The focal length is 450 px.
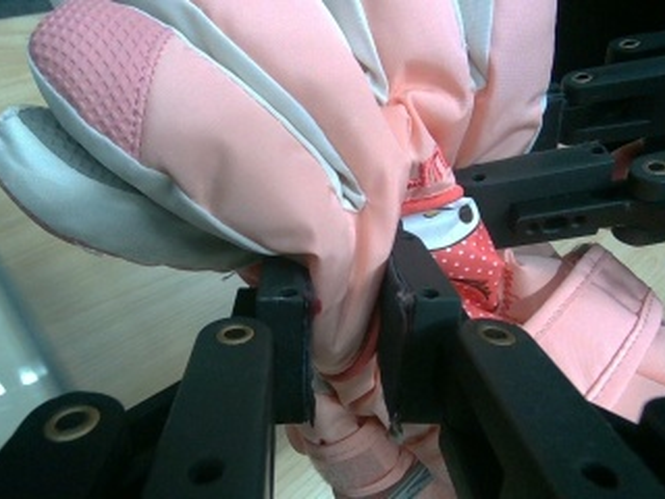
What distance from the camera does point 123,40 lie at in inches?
2.46

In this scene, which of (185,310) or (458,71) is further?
(185,310)

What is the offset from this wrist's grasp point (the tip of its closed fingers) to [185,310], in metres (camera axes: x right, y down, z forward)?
(-0.092, 0.031, 0.160)

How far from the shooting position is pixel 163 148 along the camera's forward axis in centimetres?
6.5

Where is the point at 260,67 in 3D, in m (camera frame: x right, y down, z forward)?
(-0.011, -0.028, 0.068)

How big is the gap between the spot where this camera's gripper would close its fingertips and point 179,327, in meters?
0.184

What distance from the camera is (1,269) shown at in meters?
0.245

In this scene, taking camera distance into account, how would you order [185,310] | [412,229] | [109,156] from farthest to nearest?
[185,310], [412,229], [109,156]

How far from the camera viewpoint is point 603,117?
0.141 metres

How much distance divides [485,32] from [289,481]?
0.789 ft

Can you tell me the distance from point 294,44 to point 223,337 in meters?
0.046

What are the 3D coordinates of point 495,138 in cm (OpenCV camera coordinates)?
(3.5, -2.4, 10.1)

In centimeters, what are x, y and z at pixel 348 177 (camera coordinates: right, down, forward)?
(0.3, -1.2, 7.9)

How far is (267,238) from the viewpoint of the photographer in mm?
77

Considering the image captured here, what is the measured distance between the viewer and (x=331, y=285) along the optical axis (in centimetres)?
8.3

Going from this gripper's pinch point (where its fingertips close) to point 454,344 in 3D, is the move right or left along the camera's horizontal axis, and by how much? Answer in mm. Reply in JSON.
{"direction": "right", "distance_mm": 18}

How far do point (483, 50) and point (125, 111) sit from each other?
0.065 meters

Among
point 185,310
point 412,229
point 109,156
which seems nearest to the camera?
point 109,156

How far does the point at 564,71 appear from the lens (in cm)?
15.8

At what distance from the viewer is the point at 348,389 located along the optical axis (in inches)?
3.80

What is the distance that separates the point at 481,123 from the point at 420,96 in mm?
19

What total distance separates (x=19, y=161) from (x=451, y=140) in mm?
78

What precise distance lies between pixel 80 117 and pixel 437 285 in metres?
0.062

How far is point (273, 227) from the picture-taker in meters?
0.075

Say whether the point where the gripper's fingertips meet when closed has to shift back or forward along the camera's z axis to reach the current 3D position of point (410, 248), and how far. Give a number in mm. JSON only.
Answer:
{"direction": "back", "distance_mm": 26}

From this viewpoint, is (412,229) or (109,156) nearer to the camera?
(109,156)

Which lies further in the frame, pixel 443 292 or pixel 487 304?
pixel 487 304
